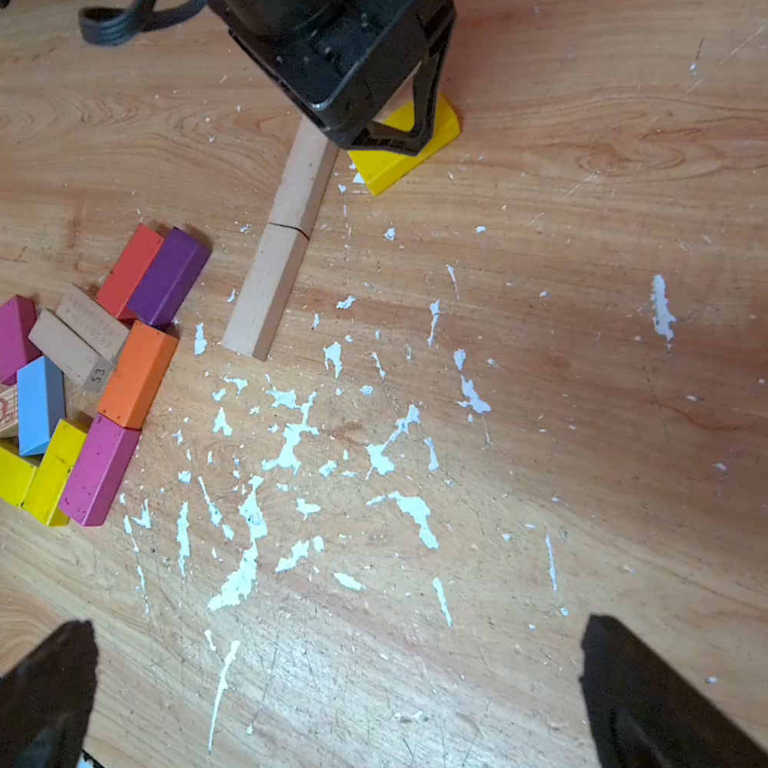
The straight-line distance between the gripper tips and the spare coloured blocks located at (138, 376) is 10.6 inches.
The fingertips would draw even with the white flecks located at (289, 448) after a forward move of 6.8 inches.
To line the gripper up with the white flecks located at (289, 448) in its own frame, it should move 1.2 inches to the left and 3.3 inches down.
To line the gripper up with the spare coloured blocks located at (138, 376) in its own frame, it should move 5.2 inches to the left and 2.8 inches down.
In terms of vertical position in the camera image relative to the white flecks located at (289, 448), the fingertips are further down.
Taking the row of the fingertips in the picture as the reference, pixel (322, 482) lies above it.
